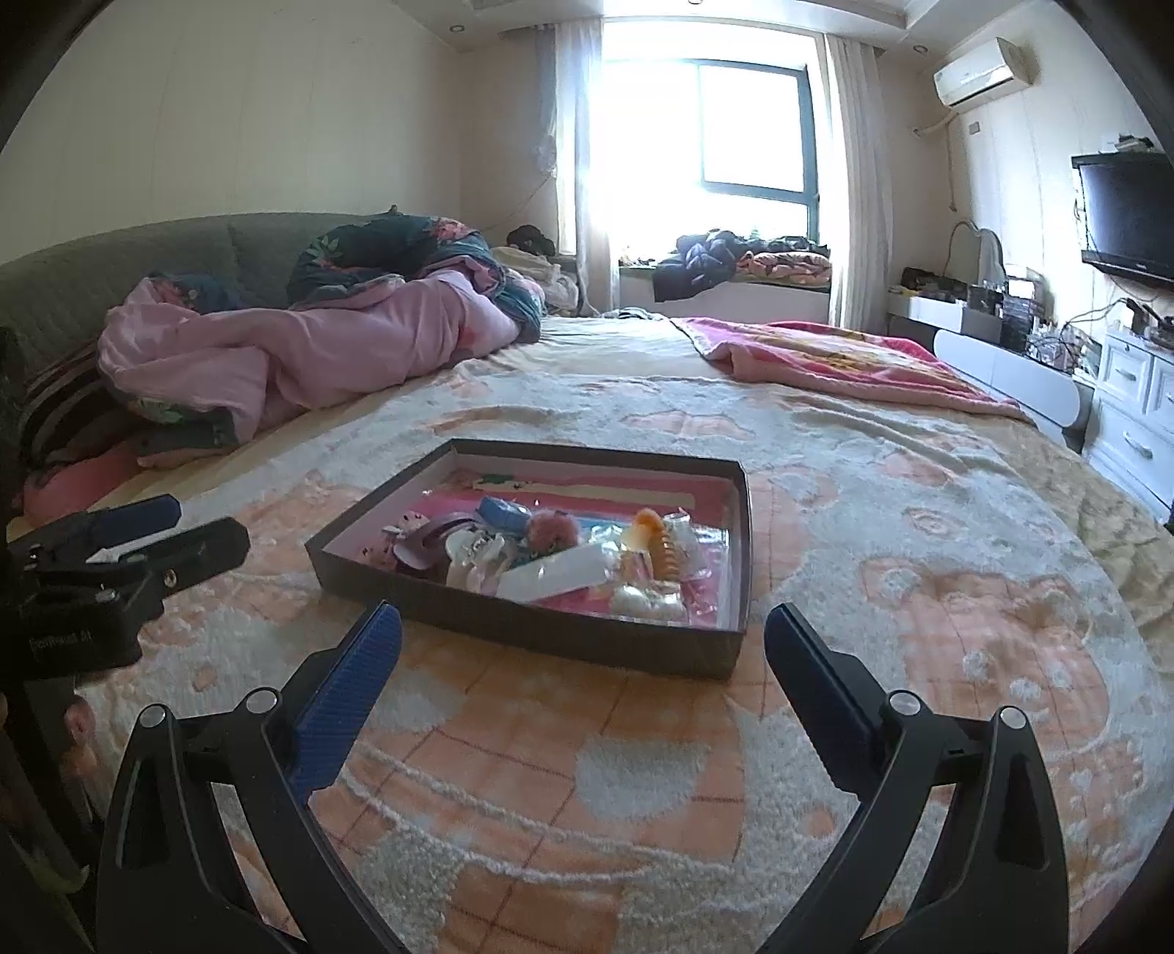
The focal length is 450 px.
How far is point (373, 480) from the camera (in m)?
0.477
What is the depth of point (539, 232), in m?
2.564
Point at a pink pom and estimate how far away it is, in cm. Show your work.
Position in the image: (552, 531)
Edges: (527, 532), (579, 532)
Apparent size = 579 - 527 = 52 px
Real size: about 3.7 cm
Depth = focal length * real size / apparent size = 450 * 3.7 / 52 = 32.0 cm
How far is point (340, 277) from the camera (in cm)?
104.1
